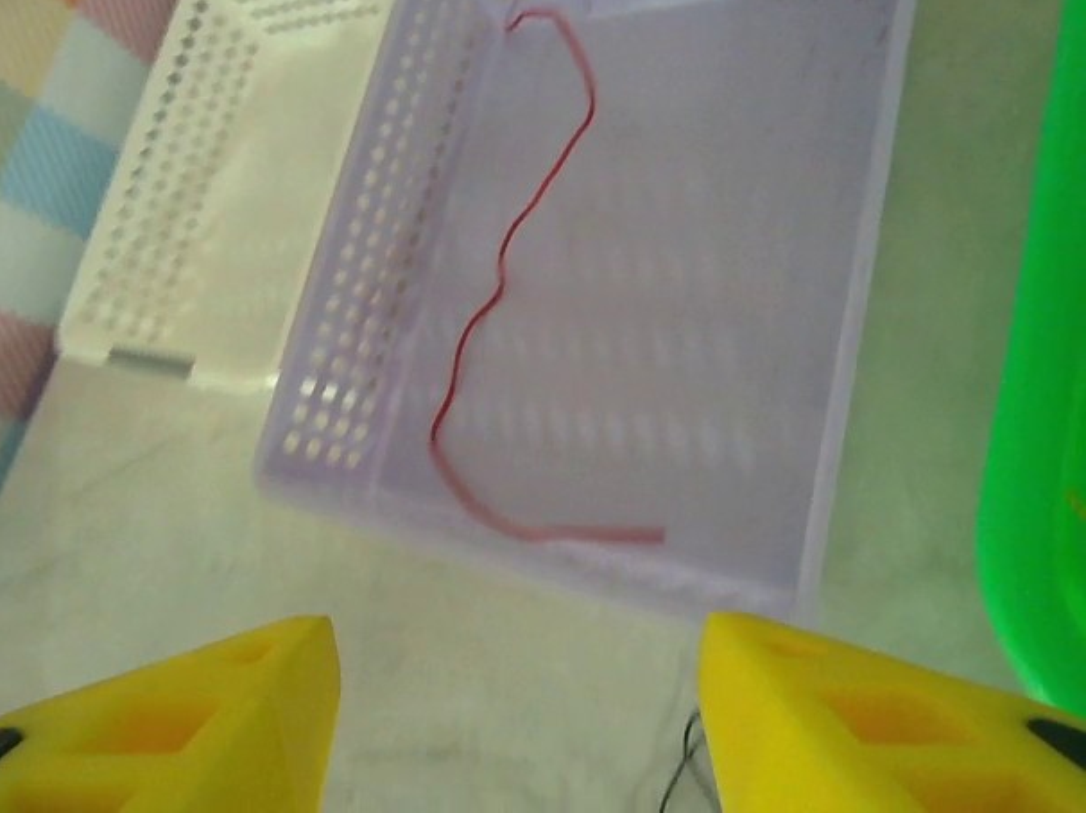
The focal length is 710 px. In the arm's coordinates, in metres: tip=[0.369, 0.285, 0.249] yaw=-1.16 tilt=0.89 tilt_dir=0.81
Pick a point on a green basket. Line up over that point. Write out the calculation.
Green basket: pixel (1024, 402)
Spot straight below the gripper: (759, 639)
Error right in the image: about 0.090 m
Error up in the image: about 0.061 m
Image right, in the arm's axes = (cos(yaw), sin(yaw)) = (cos(-1.16), sin(-1.16)) = (0.399, -0.917)
Image up, in the arm's axes = (-sin(yaw), cos(yaw)) = (0.917, 0.399)
Move = error right * image right + error up * image up = 0.090 * (0.399, -0.917) + 0.061 * (0.917, 0.399) = (0.092, -0.058) m
New position = tip + move = (0.369, 0.285) + (0.092, -0.058) = (0.461, 0.227) m
Distance to move = sqrt(0.092^2 + (-0.058)^2) = 0.109 m
Lined up to begin with (within 0.02 m)? 0.109 >= 0.02, so no
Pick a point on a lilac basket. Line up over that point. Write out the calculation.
Lilac basket: pixel (710, 258)
Spot straight below the gripper: (759, 639)
Error right in the image: about 0.000 m
Error up in the image: about 0.177 m
Image right, in the arm's axes = (cos(yaw), sin(yaw)) = (cos(-1.16), sin(-1.16)) = (0.399, -0.917)
Image up, in the arm's axes = (-sin(yaw), cos(yaw)) = (0.917, 0.399)
Move = error right * image right + error up * image up = 0.000 * (0.399, -0.917) + 0.177 * (0.917, 0.399) = (0.162, 0.071) m
New position = tip + move = (0.369, 0.285) + (0.162, 0.071) = (0.531, 0.356) m
Distance to move = sqrt(0.162^2 + 0.071^2) = 0.177 m
Lined up to begin with (within 0.02 m)? 0.177 >= 0.02, so no
